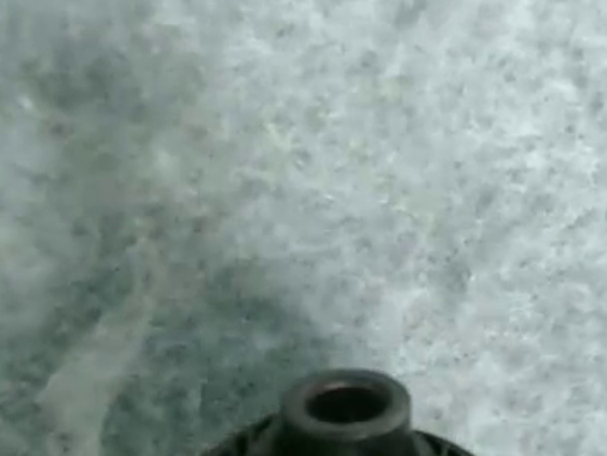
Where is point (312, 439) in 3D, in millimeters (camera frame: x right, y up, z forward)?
(1, -30, 107)

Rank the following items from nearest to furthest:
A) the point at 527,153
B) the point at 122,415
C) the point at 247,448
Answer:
1. the point at 247,448
2. the point at 122,415
3. the point at 527,153

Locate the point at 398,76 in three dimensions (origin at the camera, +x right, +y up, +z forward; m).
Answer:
(0.023, 0.037, 0.192)

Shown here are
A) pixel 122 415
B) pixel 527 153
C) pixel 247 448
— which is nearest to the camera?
pixel 247 448

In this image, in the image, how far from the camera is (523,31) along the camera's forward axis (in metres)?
0.20

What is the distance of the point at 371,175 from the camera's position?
0.599 ft

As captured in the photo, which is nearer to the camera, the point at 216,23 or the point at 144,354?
the point at 144,354

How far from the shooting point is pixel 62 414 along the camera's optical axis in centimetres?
16.3

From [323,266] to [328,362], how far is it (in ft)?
0.07

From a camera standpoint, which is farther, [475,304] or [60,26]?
[60,26]

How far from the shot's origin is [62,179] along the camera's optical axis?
0.596 feet

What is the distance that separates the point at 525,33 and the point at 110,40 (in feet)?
0.33

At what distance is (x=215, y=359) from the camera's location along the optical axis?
0.17 m

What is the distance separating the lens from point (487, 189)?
182 millimetres

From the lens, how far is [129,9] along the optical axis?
0.20 metres

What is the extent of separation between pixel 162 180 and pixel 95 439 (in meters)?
0.06

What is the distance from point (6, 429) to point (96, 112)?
73 millimetres

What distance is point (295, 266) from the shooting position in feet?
0.57

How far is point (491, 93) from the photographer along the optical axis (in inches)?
7.52

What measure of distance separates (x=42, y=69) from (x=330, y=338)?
0.09 m

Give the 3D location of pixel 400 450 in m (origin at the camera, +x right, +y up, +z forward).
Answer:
(0.014, -0.032, 0.110)

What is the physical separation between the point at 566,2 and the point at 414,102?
0.05 metres
